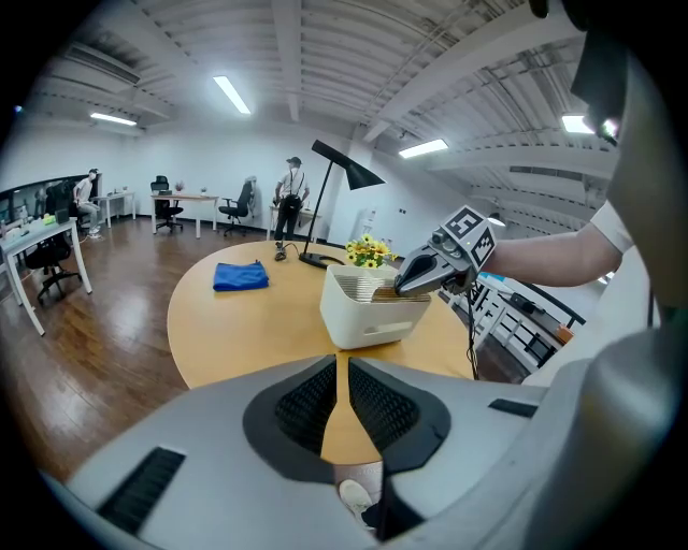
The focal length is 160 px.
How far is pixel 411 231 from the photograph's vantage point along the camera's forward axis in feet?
12.115

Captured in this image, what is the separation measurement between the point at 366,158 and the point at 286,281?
3359mm

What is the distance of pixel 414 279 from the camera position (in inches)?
9.18

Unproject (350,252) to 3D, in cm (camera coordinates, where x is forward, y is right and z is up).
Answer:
(45.1, 1.5, 5.7)

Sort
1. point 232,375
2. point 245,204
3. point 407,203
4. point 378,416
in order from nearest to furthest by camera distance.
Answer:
1. point 378,416
2. point 232,375
3. point 245,204
4. point 407,203

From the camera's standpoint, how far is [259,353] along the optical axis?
0.677ft

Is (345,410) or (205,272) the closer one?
(345,410)

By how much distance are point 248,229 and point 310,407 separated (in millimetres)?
3602

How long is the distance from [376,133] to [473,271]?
330.4cm

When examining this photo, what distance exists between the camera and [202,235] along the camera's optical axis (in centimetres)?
228.4

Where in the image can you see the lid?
(370, 285)

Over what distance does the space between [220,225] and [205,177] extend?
1.030 m

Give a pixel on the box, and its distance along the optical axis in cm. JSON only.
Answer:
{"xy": [370, 317], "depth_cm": 22.2}

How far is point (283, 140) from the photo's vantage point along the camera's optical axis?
2.475 metres

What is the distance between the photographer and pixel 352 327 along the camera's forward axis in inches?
8.75

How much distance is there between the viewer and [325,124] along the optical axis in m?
2.508

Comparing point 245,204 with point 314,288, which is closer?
point 314,288

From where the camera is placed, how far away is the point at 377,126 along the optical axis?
2.107m

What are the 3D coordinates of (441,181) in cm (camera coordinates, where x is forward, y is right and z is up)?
(339.1, 238.7, 230.7)
